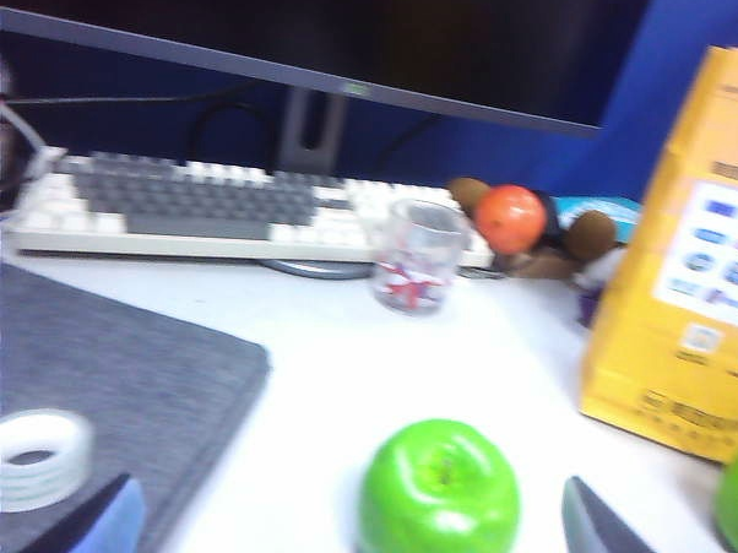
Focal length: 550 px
nearer jaws the tape roll vs the green apple = green apple
